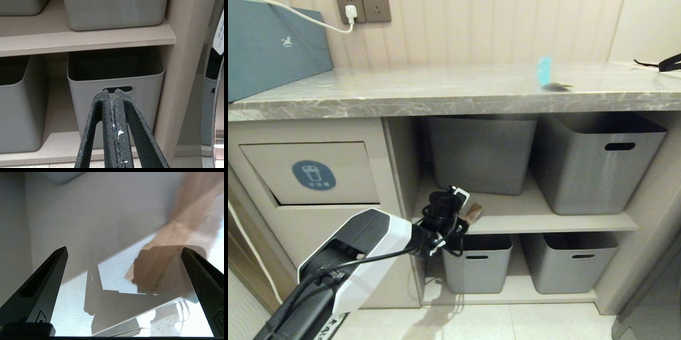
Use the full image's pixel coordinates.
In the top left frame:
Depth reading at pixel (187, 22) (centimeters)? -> 54.0
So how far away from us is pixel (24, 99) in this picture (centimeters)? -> 69.9
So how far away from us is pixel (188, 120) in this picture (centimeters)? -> 61.1
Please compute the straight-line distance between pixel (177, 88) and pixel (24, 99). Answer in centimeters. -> 40.1
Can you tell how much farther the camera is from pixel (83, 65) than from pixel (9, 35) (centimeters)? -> 36.9
